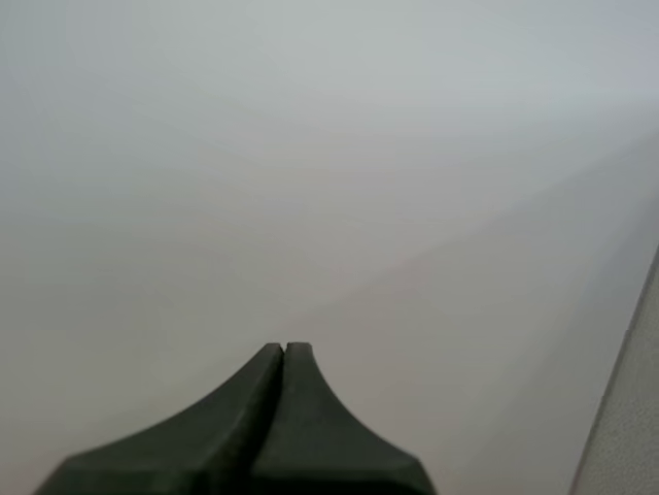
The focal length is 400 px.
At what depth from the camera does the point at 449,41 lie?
0.39 meters

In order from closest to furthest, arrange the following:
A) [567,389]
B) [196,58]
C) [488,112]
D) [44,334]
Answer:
[196,58], [488,112], [44,334], [567,389]

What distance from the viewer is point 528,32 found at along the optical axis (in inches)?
15.53

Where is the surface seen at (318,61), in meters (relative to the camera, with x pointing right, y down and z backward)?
(-0.013, -0.186, -0.389)

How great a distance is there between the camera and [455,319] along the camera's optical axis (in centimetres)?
46.9

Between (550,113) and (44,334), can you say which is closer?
(550,113)

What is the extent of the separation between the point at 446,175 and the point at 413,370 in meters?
0.23

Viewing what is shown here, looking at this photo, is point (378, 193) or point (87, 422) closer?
point (378, 193)

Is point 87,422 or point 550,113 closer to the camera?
point 550,113

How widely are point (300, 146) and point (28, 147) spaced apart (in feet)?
0.89

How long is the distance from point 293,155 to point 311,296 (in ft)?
0.51

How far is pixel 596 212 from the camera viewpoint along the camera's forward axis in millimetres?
446

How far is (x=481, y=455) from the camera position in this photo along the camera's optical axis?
519 mm

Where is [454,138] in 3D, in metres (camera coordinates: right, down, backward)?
(0.128, -0.118, -0.416)

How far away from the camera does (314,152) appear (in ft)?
1.35

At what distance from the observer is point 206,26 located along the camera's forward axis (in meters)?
0.38

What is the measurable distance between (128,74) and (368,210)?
272 mm

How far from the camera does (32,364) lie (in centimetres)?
45.9

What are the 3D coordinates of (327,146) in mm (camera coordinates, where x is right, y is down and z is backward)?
(-4, -107, -411)

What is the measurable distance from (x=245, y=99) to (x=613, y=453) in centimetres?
59.8

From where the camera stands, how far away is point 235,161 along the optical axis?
0.41 metres

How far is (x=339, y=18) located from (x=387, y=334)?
339 mm

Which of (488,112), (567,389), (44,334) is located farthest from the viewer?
(567,389)
